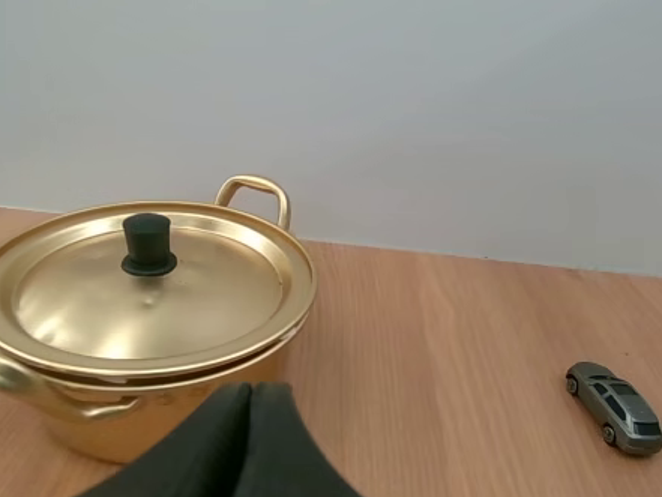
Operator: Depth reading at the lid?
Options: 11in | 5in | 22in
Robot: 11in
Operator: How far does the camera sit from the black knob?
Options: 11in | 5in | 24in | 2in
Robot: 11in
